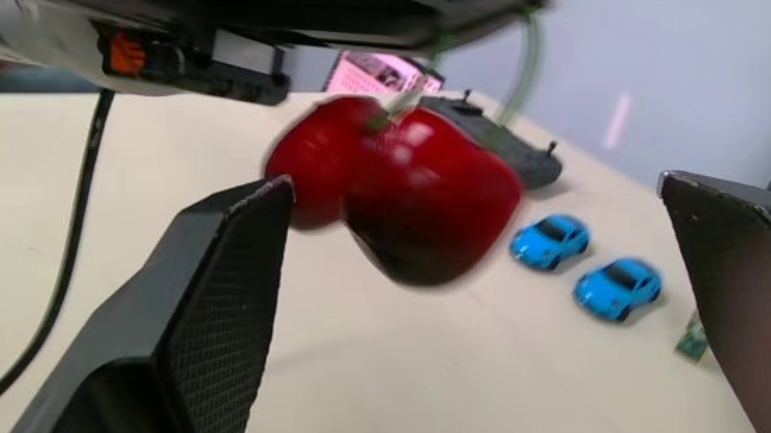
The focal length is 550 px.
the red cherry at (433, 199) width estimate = 27 mm.
